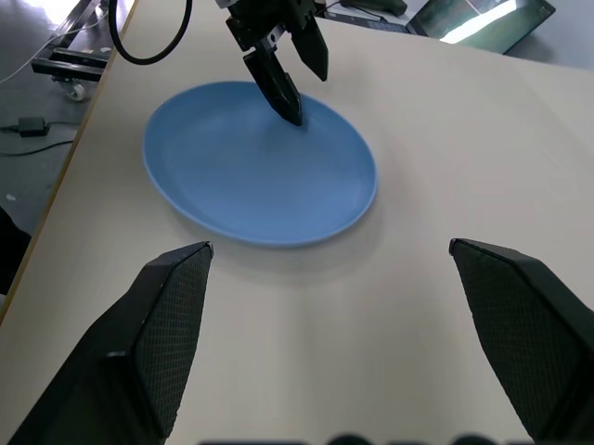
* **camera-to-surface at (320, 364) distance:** 8 inches
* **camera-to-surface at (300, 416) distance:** 7 inches
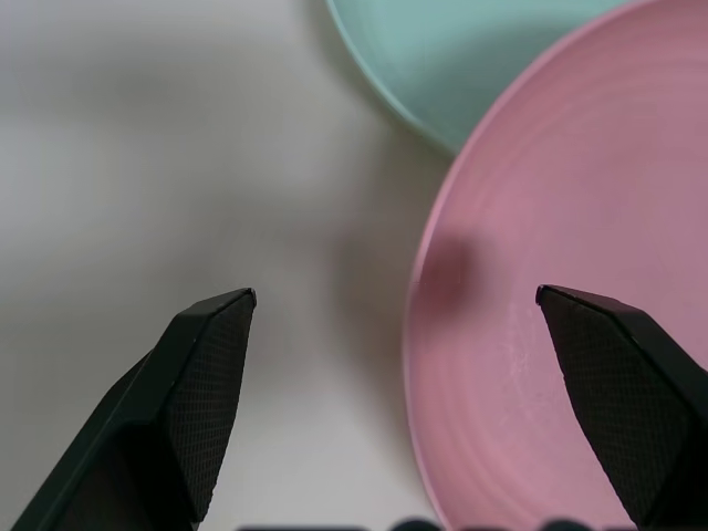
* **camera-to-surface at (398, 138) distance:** 6 inches
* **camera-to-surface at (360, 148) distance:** 6 inches
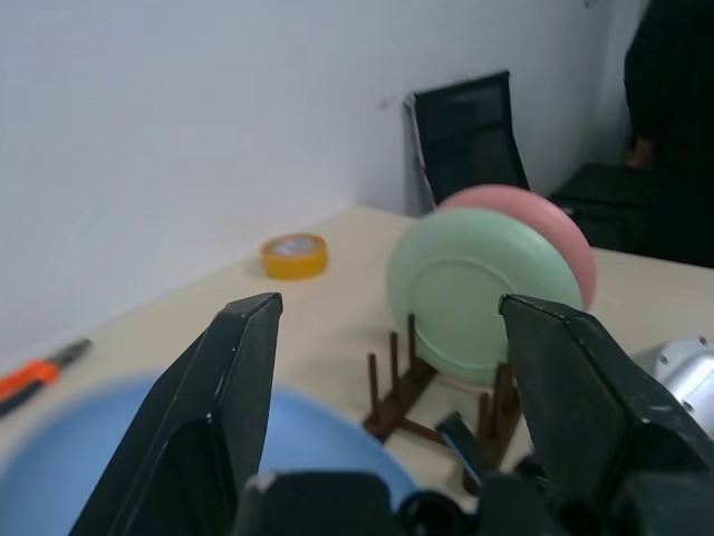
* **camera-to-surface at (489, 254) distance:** 13 inches
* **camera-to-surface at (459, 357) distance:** 15 inches
